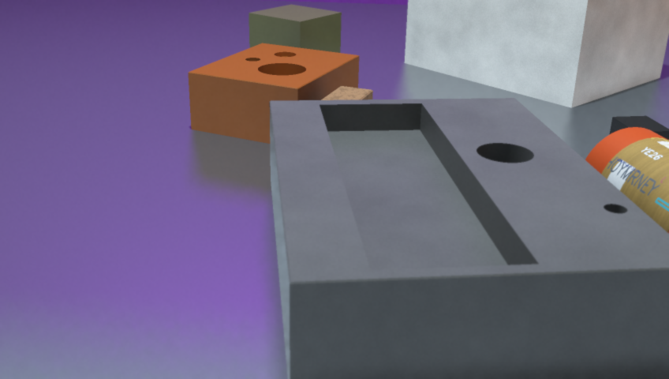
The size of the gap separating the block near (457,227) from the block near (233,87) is 2 in.
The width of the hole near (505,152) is 1 in.
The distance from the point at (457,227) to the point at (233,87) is 8 in.
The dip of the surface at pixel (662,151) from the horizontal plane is 12 degrees.
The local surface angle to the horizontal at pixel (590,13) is 90 degrees.
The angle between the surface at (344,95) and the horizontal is 0 degrees.
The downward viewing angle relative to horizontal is 23 degrees.
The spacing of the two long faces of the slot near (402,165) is 2 in.
